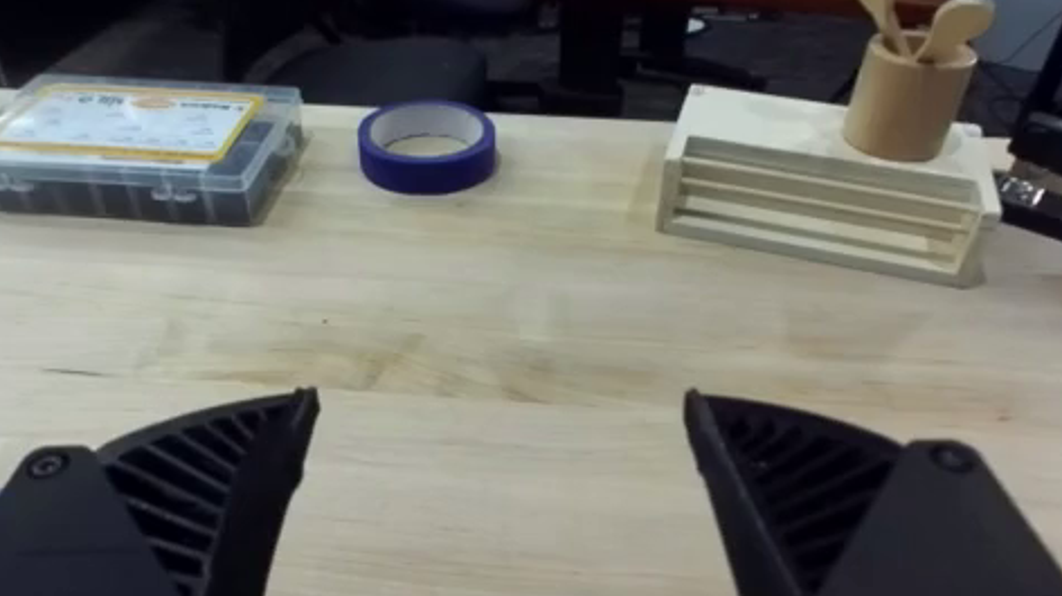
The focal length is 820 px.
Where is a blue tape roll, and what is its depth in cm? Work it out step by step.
Location: (446, 174)
Edges: (361, 148), (493, 148)
Span in pixels = 493 - 361 = 132 px
Actual span ≈ 8.9 cm
Distance from the camera = focal length · actual span / span in pixels = 820 · 8.9 / 132 = 55.3 cm
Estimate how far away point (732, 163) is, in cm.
50.8
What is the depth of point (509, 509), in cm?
35.4
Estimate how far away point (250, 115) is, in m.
0.554
